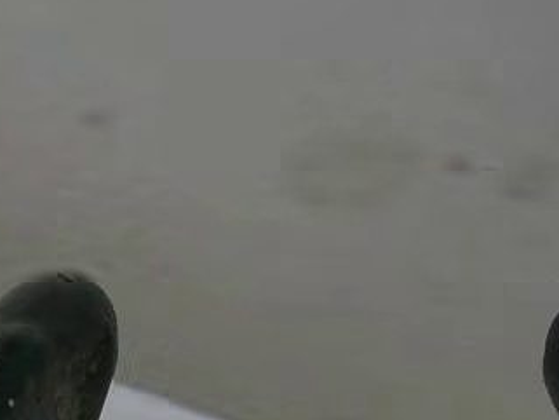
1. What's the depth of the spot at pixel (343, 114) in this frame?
0.407 metres.
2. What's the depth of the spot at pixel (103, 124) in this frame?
0.452 metres.
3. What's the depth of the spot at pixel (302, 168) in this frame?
0.420 metres.
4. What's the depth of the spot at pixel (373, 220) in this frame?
0.414 metres.
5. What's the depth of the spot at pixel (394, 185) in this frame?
0.407 metres.
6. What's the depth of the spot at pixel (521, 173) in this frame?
0.385 metres.
